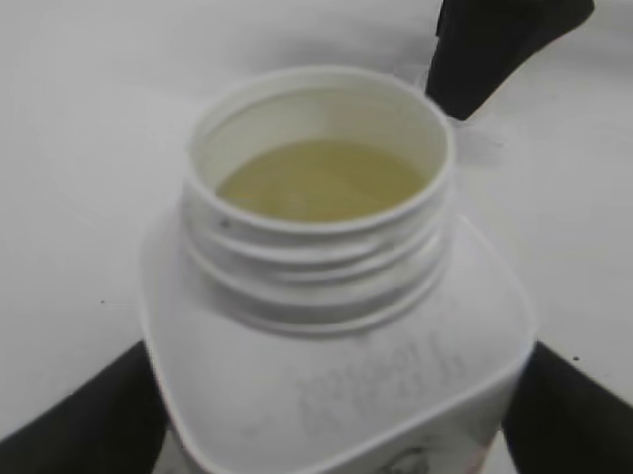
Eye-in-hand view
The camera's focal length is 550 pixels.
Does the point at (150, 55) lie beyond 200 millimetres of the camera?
yes
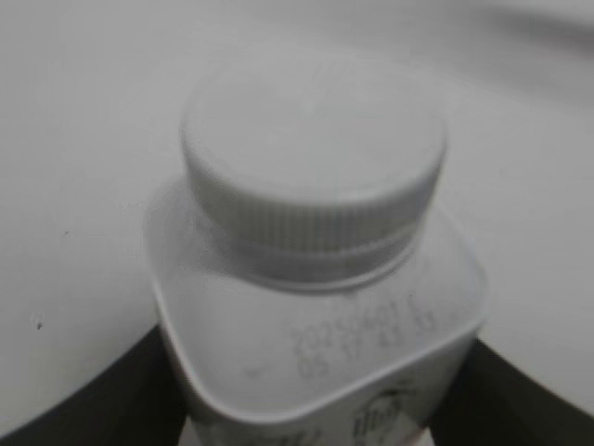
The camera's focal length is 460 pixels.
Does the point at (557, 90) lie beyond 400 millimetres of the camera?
no
